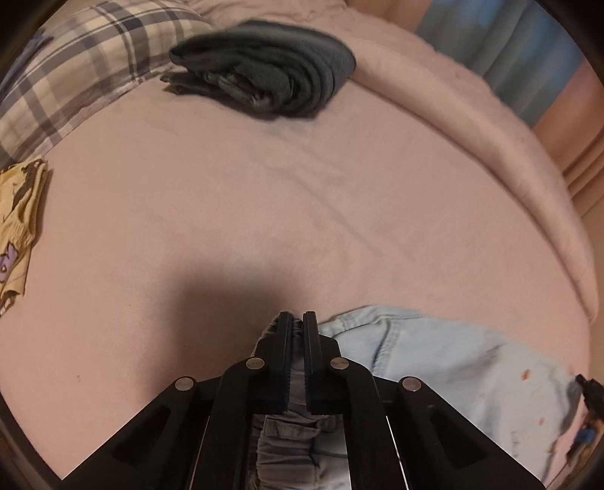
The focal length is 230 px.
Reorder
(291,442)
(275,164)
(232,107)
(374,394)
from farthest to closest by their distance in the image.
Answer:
(232,107) > (275,164) > (291,442) > (374,394)

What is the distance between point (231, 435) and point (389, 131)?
1.146 feet

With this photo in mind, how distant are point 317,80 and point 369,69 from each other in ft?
0.65

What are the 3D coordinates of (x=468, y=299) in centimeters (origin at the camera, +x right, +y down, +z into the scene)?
(16.8, 4.0, 18.8)

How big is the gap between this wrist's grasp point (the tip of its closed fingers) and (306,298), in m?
0.03

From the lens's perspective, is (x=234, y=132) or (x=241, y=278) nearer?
(x=241, y=278)

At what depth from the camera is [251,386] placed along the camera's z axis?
0.07 meters

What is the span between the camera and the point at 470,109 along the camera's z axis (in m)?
0.28

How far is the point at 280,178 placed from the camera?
0.19 metres

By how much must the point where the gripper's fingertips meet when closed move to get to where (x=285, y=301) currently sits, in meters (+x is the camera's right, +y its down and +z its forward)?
(-0.010, -0.007, 0.020)

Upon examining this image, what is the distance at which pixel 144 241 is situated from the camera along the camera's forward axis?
0.14 m

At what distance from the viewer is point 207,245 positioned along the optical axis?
153 mm

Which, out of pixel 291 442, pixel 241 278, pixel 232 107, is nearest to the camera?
pixel 291 442

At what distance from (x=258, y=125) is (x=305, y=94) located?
0.06m

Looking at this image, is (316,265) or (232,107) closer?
(316,265)

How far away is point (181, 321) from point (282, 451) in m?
0.10

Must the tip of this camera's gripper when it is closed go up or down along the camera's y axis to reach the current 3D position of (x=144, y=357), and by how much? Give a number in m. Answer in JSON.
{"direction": "down", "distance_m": 0.027}

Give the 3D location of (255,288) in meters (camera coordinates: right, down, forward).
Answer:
(-0.029, 0.019, 0.149)

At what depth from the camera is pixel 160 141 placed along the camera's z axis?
0.18 meters

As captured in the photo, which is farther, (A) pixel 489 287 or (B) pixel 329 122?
(B) pixel 329 122

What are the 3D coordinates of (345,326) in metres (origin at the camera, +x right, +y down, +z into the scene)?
(0.029, 0.044, 0.146)

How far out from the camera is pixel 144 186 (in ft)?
0.52

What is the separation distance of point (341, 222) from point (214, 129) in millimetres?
161

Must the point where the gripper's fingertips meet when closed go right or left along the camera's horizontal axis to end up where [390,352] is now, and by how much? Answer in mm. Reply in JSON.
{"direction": "right", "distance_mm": 62}

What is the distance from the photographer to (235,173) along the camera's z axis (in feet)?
0.60

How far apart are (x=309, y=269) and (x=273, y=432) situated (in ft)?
0.36

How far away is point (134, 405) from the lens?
0.10m
